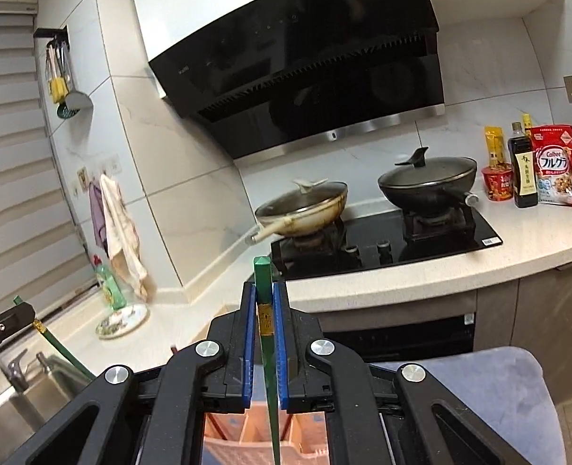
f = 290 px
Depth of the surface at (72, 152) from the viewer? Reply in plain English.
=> About 83.7 centimeters.
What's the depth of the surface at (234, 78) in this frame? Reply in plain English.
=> The camera is 81.1 centimeters from the surface at (234, 78).
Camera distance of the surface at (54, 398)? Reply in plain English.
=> Around 58.3 centimeters.
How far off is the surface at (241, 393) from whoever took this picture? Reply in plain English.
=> I'd estimate 6.4 centimeters.
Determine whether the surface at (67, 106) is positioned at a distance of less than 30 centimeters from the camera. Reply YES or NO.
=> NO
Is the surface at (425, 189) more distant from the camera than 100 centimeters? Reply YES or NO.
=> NO
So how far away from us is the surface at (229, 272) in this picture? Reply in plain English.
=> Roughly 101.9 centimeters.
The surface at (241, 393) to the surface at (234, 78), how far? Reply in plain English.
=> Close to 91.8 centimeters.
